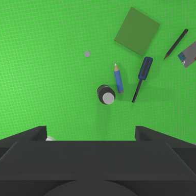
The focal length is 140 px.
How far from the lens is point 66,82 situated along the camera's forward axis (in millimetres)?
464

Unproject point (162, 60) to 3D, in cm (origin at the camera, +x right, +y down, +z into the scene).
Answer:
(21.1, -12.4, 47.2)

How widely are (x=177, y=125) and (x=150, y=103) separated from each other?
0.137 m

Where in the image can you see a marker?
(118, 80)

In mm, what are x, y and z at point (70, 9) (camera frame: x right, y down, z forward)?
(-84, -266, 416)

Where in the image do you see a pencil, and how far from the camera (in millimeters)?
(176, 43), 453 millimeters

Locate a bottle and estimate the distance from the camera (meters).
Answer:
(106, 94), 0.375 meters

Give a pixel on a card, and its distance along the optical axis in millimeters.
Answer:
(193, 52), 473 millimeters

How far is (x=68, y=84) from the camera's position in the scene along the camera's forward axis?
1.529 feet

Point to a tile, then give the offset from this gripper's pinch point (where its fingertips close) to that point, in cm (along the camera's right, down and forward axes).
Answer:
[136, 32], offset (12.6, -23.6, 30.2)

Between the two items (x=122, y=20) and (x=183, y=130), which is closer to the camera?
(x=122, y=20)

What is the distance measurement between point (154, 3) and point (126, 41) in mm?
135

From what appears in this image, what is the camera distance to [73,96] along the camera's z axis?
1.562ft

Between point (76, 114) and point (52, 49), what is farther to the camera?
point (76, 114)

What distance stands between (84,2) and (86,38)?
101 millimetres

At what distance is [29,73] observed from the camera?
0.448 metres

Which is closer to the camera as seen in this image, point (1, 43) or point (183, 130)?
point (1, 43)

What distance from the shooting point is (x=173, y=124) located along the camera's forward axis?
0.528m

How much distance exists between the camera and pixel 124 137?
20.69 inches

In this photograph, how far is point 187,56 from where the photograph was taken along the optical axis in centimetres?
47.4

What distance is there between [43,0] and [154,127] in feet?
1.811

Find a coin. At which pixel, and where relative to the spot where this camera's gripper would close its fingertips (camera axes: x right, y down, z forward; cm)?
(87,54), offset (-2.7, -17.2, 31.0)

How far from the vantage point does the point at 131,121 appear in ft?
1.684
